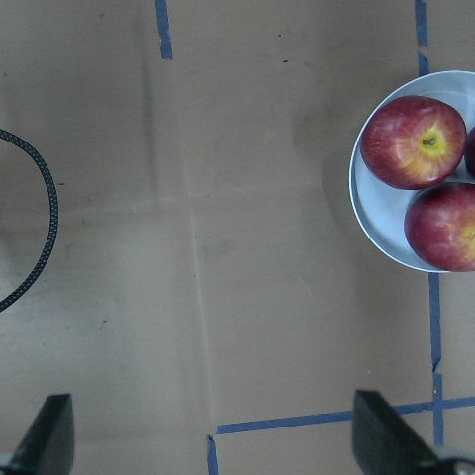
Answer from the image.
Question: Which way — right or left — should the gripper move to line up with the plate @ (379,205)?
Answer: Right.

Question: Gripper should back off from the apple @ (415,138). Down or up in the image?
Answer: Down.

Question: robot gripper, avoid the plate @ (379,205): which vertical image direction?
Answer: Down.

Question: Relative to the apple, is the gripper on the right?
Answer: No.

